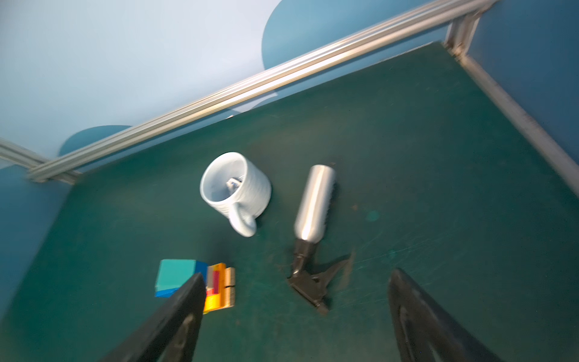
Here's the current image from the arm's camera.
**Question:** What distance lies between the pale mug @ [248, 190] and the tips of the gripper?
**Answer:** 246 millimetres

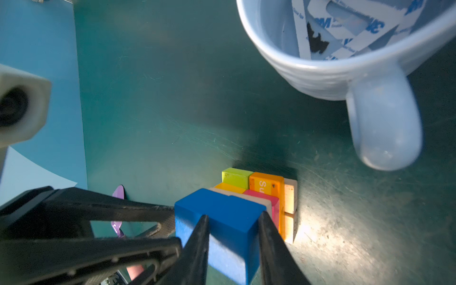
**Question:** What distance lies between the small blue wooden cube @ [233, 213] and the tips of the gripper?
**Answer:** 6 millimetres

